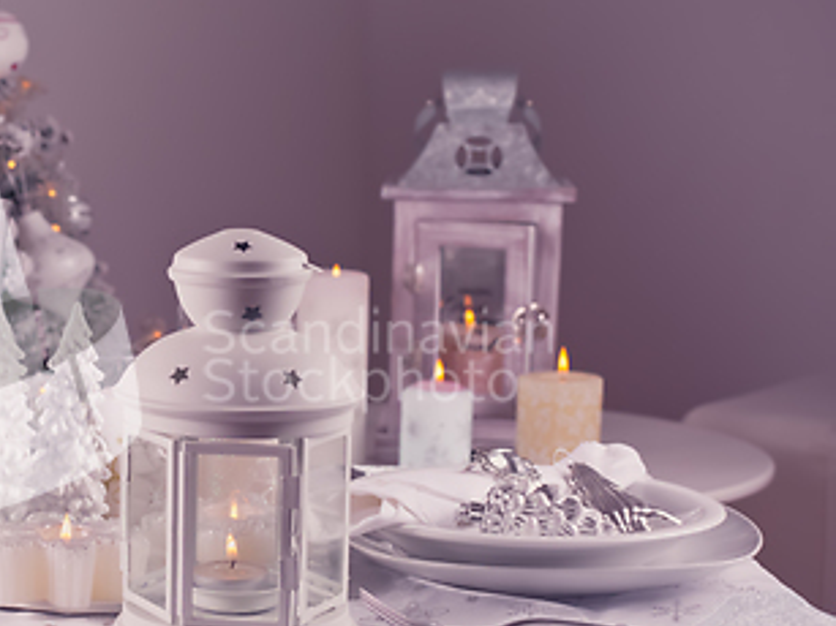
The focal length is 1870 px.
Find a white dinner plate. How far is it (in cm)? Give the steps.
Location: (581, 581)
Opposite edges: (363, 553), (755, 553)
Size in the image = 755 - 363 = 392 px
Real size ≈ 21.5 cm
Distance = focal length · real size / size in the image = 1870 · 21.5 / 392 = 102.6 cm
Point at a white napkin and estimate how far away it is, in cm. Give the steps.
Location: (464, 485)
Opposite edges: (349, 507), (641, 458)
Size in the image = √((641 - 349)² + (507 - 458)²) = 296 px
Real size ≈ 17.2 cm
Distance = focal length · real size / size in the image = 1870 · 17.2 / 296 = 108.7 cm
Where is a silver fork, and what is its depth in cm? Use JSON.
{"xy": [554, 621], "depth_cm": 97.7}
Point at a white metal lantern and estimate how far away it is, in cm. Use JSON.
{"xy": [235, 474], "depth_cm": 95.8}
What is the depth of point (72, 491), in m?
1.07
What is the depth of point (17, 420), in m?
1.07
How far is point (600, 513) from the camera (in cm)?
106.7
